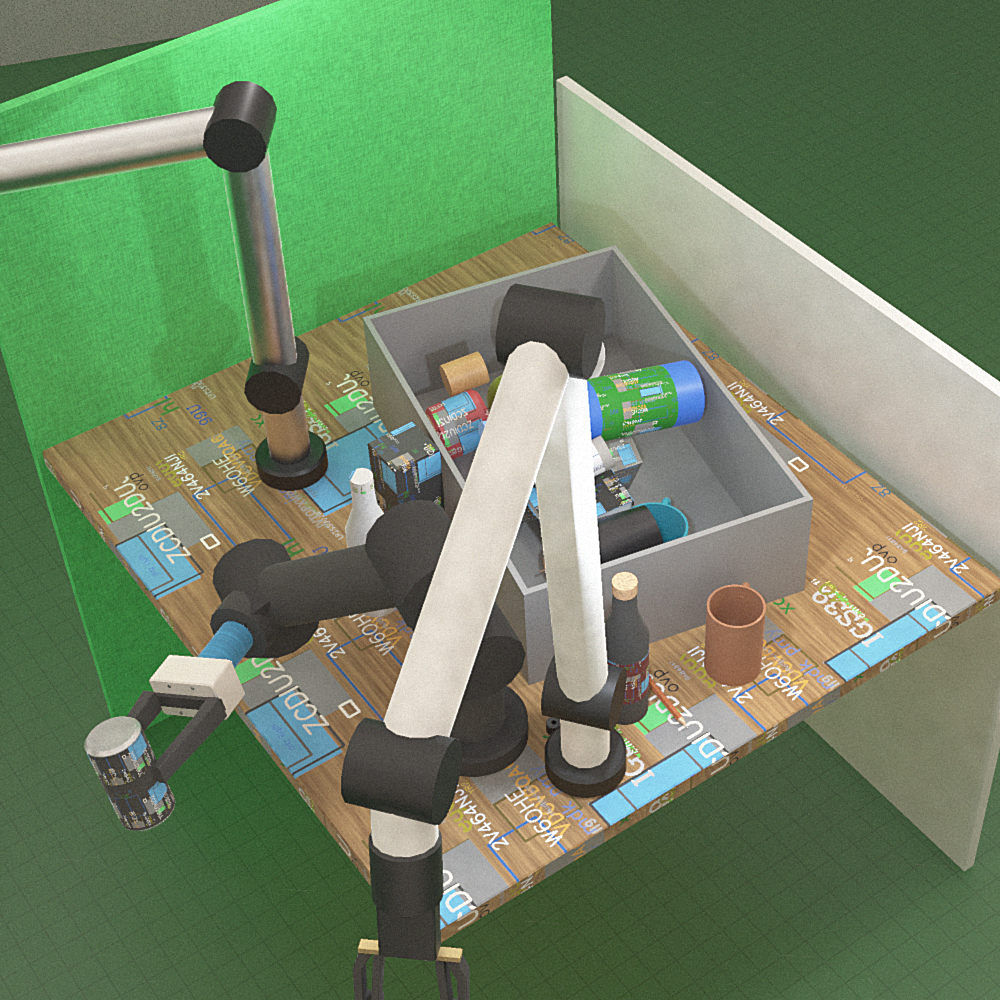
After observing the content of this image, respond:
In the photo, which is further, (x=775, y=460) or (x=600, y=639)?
(x=775, y=460)

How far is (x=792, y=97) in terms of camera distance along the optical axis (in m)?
4.61

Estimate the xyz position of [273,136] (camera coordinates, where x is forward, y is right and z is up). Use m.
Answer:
(2.691, -0.326, 0.523)

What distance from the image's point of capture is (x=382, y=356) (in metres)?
2.65

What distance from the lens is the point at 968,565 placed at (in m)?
2.52

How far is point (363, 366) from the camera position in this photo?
113.37 inches

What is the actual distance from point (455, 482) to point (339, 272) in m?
0.60

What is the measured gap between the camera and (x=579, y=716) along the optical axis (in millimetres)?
2180

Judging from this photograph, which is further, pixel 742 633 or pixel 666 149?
pixel 666 149

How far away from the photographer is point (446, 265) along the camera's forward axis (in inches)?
119.76

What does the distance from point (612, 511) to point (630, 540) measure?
122 mm

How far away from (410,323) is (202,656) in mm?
695

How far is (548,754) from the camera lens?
2.28 meters

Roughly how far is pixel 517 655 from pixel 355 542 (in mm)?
325

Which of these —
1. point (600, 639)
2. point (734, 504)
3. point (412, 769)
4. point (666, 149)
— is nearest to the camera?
point (412, 769)

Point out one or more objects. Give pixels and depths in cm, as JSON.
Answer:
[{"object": "pencil", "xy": [666, 702], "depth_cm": 236.3}, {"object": "jar", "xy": [458, 422], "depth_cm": 264.3}]

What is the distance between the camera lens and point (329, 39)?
8.699ft

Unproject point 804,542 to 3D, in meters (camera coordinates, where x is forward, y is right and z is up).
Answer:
(2.435, 0.396, -0.055)
